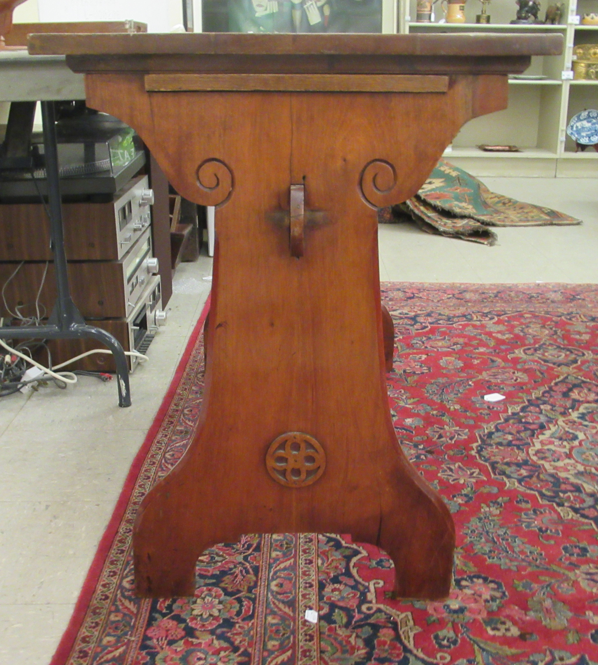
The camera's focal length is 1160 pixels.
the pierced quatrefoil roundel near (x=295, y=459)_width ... 8 centimeters.
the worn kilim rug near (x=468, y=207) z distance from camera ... 404 centimeters.
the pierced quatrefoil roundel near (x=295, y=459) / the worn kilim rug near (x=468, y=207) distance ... 252 centimeters.
